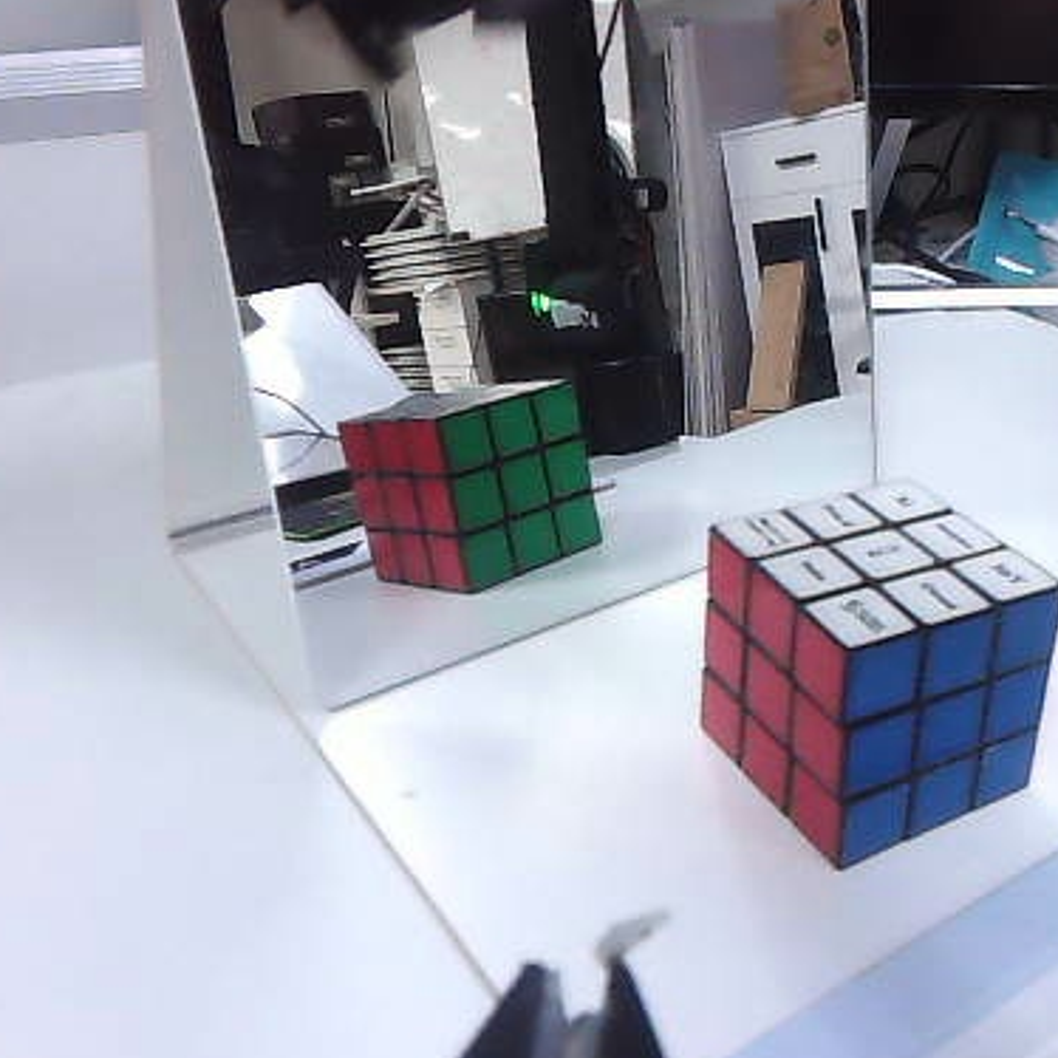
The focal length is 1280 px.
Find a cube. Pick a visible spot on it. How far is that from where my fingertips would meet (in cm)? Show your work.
Where the fingertips would meet: pixel (582, 1007), depth: about 9.5 cm
Cube: pixel (875, 629), depth: about 25.4 cm
Ahead = object depth - fingertip depth = 25.4 - 9.5 = 15.9 cm
Right of the fingertips: about 4.2 cm
Down from the fingertips: about -1.1 cm
Total distance = sqrt(ahead^2 + right^2 + down^2) = sqrt(15.9^2 + 4.2^2 + (-1.1)^2) = 16.5 cm
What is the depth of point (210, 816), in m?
0.283
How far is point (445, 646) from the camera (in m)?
0.345
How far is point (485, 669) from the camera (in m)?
0.336
